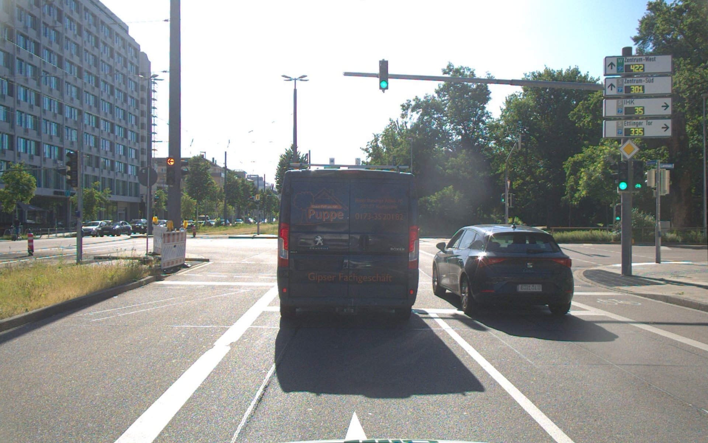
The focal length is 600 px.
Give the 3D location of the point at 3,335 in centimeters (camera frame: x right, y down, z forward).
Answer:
(-453, 143, 757)

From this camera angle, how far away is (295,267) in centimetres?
819

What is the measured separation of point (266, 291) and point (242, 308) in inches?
105

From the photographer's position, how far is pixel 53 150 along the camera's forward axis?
246 feet

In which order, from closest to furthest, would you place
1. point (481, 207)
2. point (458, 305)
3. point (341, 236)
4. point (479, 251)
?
point (341, 236) → point (479, 251) → point (458, 305) → point (481, 207)

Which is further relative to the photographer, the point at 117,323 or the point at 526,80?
the point at 526,80

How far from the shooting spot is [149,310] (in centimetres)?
969

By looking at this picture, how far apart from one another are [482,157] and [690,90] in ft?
83.2

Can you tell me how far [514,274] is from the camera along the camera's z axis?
9156mm

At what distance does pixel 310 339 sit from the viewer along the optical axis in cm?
769

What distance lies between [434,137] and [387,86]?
52.6 metres

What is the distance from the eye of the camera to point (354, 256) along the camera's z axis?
8.28 meters

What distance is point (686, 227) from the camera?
3668cm

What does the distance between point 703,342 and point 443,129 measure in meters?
66.9

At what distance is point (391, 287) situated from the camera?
8.29 m

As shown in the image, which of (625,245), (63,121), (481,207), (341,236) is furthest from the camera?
(63,121)

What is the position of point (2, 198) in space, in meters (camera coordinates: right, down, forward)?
(-32.65, -1.71, 54.33)

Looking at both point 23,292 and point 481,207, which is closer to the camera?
point 23,292

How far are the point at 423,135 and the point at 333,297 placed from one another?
5930 cm

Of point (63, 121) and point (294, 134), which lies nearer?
point (294, 134)

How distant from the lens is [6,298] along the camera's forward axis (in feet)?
31.8

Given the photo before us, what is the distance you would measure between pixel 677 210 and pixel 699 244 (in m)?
15.3

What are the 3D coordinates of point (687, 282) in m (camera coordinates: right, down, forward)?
(7.87, 1.48, 14.29)
